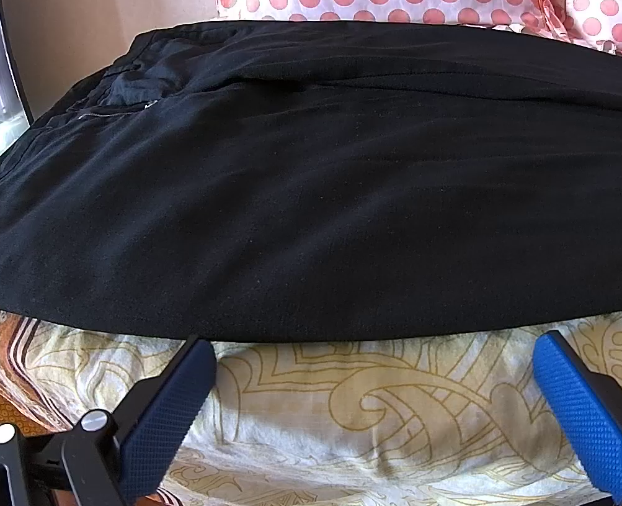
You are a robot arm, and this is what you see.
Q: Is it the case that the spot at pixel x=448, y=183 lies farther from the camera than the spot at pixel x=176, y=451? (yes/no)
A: yes
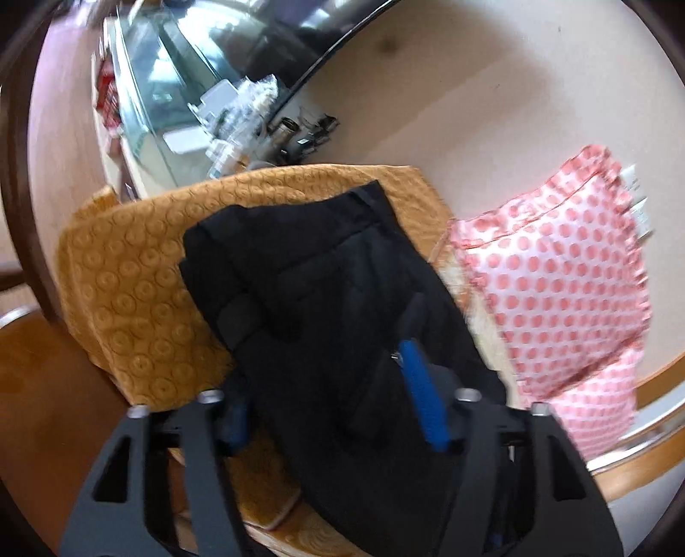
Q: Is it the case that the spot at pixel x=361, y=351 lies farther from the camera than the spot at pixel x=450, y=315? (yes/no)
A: no
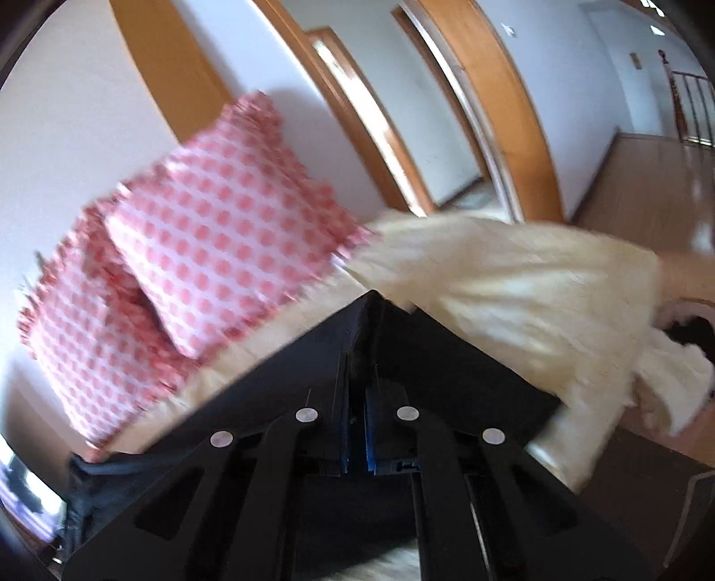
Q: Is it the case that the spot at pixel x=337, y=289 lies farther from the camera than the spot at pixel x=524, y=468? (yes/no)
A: yes
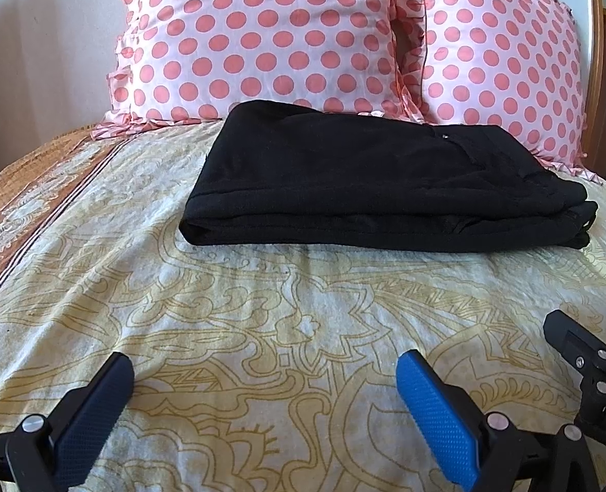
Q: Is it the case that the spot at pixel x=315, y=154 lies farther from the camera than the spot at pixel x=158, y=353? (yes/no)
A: yes
